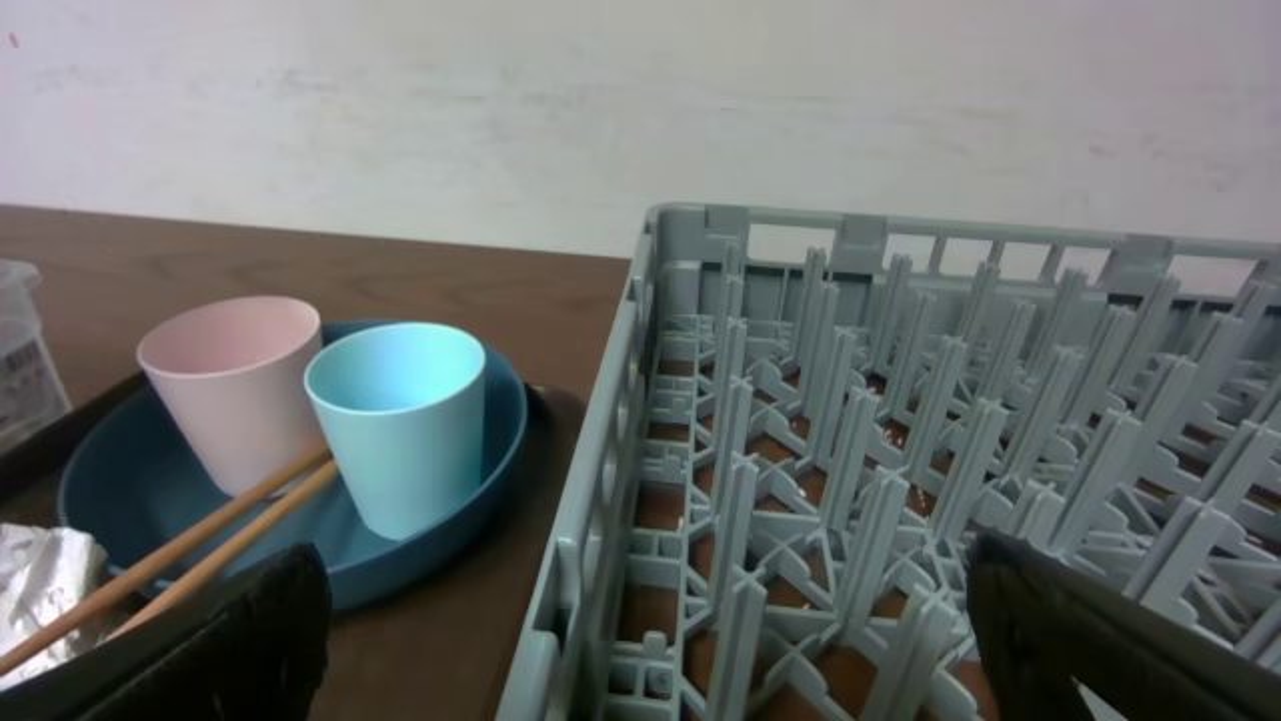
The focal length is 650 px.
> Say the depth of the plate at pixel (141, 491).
I'd estimate 31 cm.
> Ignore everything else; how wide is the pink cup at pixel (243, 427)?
Close to 7 cm.
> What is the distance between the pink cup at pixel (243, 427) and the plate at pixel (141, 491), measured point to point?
It's about 7 cm.
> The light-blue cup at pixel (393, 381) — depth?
It's roughly 31 cm from the lens.
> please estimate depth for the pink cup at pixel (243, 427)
The camera is 29 cm from the pink cup at pixel (243, 427).
